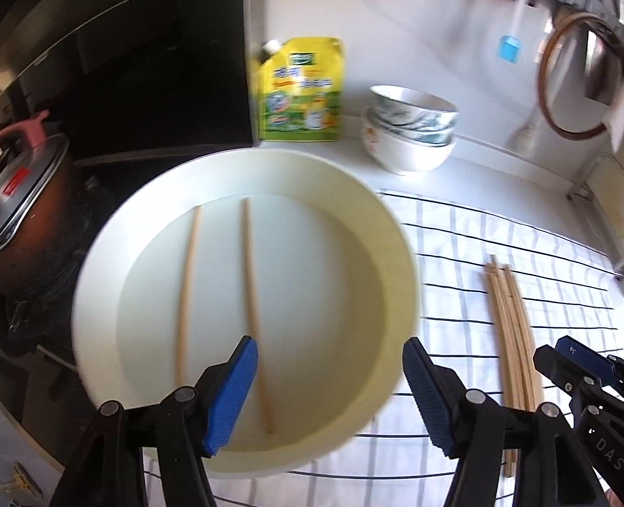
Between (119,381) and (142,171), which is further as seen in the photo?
(142,171)

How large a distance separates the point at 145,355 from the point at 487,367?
1.078 ft

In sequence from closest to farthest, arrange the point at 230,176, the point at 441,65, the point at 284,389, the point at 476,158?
the point at 284,389
the point at 230,176
the point at 441,65
the point at 476,158

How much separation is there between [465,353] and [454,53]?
41.9 centimetres

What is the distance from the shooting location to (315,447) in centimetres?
13.4

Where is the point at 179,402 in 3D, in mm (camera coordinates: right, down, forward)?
(-42, 45, 68)

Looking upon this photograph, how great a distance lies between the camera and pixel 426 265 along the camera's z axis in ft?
0.953

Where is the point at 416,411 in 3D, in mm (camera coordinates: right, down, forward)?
(91, 139, 200)

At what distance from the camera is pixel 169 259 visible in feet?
0.846

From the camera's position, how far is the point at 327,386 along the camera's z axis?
0.193m

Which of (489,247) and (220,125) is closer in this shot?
(489,247)

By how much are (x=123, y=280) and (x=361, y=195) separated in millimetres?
257

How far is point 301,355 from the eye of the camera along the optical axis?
0.208 m

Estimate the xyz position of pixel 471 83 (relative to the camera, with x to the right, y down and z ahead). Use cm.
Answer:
(25.0, -28.3, 32.7)

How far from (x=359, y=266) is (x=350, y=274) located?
1.3 cm

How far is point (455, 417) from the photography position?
63 mm

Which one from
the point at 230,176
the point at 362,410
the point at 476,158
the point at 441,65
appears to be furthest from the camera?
the point at 476,158

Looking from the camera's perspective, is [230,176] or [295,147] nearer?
[230,176]

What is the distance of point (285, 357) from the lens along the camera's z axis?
0.207 m

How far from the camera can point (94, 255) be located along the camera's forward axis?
7.77 inches

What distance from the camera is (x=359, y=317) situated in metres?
0.229

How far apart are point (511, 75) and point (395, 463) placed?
0.550 meters

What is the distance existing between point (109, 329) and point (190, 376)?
3.86 inches
